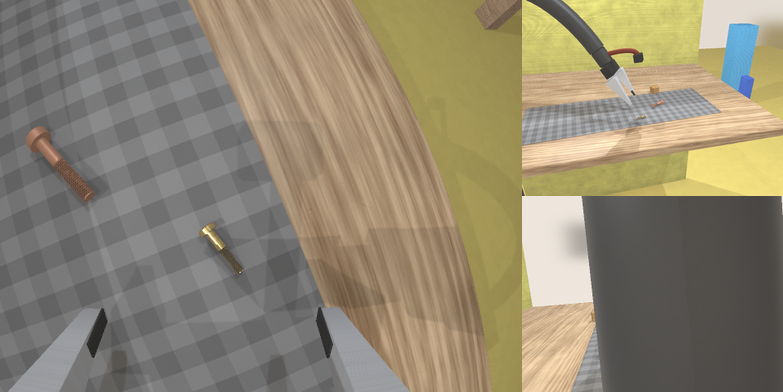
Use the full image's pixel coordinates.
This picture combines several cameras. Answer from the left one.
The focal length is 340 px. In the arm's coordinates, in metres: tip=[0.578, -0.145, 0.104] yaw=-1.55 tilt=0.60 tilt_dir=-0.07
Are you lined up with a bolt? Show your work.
Bolt: pixel (220, 246)
Spot straight below the gripper: (208, 298)
Offset right in the picture ≈ 0.007 m
Offset up in the picture ≈ 0.028 m
Picture right, in the arm's axes = (cos(yaw), sin(yaw)) = (cos(-1.55), sin(-1.55)) = (0.021, -1.000)
Picture up, in the arm's axes = (-sin(yaw), cos(yaw)) = (1.000, 0.021)
Move = offset right * picture right + offset up * picture up = 0.007 * (0.021, -1.000) + 0.028 * (1.000, 0.021) = (0.028, -0.006) m
Target = tip + move = (0.578, -0.145) + (0.028, -0.006) = (0.606, -0.151) m
Distance to move = sqrt(0.028^2 + (-0.006)^2) = 0.029 m
Lined up (within 0.02 m)? 0.029 >= 0.02, so no
